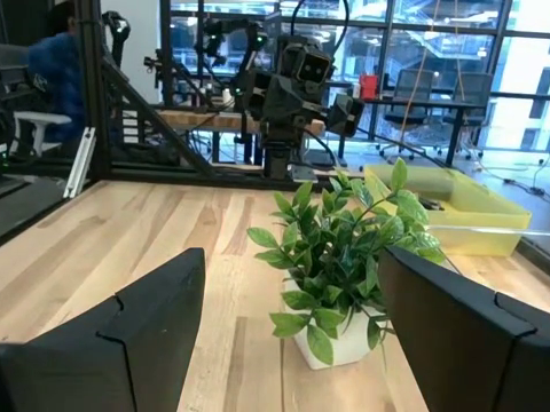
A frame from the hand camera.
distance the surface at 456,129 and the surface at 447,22 125.6 cm.
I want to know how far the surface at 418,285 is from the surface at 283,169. 67.6 cm.
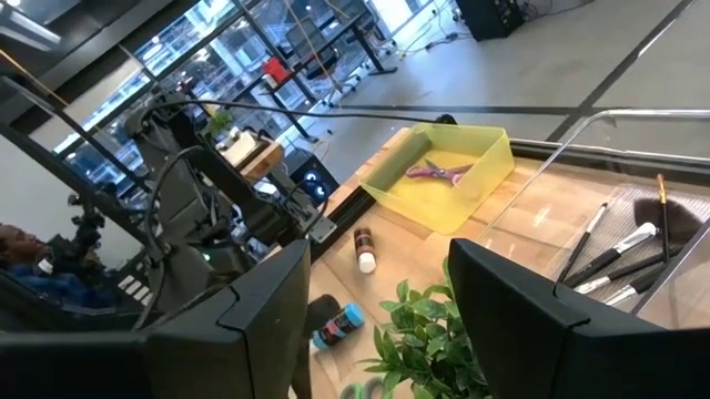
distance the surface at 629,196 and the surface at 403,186 39.1 cm.
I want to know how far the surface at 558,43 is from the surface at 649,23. 55.0 cm.
